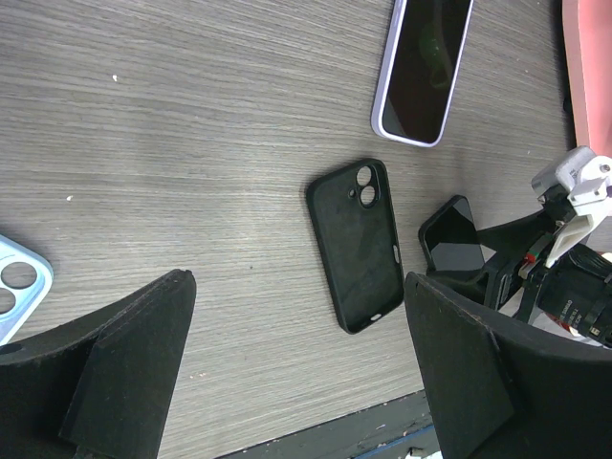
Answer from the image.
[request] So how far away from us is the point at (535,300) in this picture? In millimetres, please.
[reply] approx. 289 millimetres
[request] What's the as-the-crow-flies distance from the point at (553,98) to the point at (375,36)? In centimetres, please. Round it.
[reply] approx. 27 centimetres
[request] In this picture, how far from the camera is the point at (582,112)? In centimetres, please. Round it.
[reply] approx. 43 centimetres
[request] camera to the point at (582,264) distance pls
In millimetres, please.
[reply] approx. 283 millimetres
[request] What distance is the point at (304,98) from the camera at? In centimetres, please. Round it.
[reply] approx. 27 centimetres
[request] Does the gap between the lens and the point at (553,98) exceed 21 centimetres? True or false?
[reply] true
